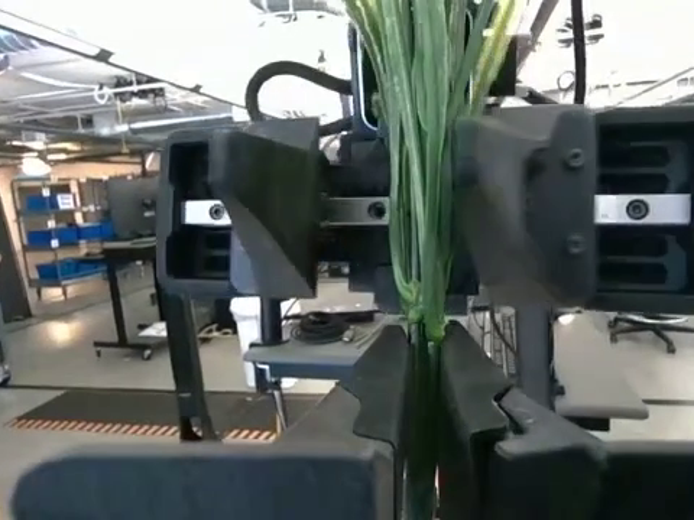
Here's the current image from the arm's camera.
**Question:** which one closer to camera, the bundled green stems at (425, 174) or the spot at pixel (683, 65)?
**Answer:** The bundled green stems at (425, 174).

**Question:** How far into the scene is the spot at pixel (146, 402), counting from the camera? Roughly is fine.
**Answer:** 3.1 m.

**Question:** Please tell me whether the spot at pixel (68, 315) or the spot at pixel (581, 464) is farther from the camera.
**Answer:** The spot at pixel (68, 315).

